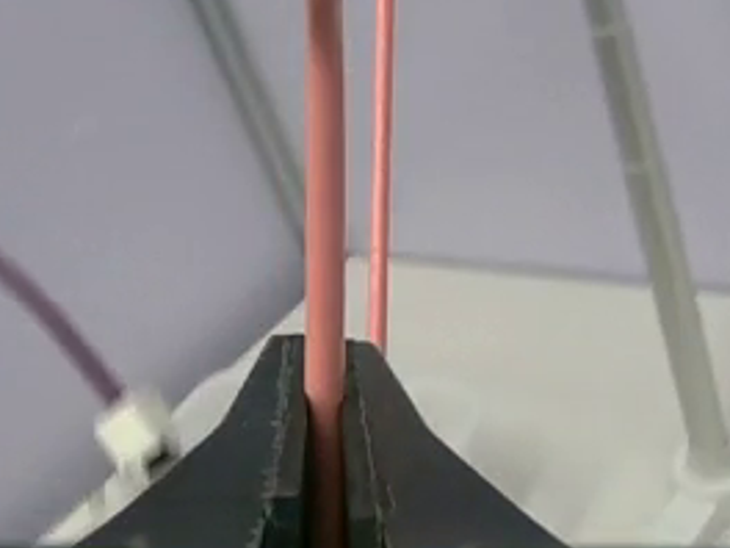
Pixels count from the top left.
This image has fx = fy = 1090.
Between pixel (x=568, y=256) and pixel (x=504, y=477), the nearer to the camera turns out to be pixel (x=504, y=477).
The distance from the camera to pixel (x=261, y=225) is 116.0cm.
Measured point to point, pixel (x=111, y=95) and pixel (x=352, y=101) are 22.9cm apart.
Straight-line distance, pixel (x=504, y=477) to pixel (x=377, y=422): 72.0cm.
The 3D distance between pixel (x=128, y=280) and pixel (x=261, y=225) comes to 17.4cm.
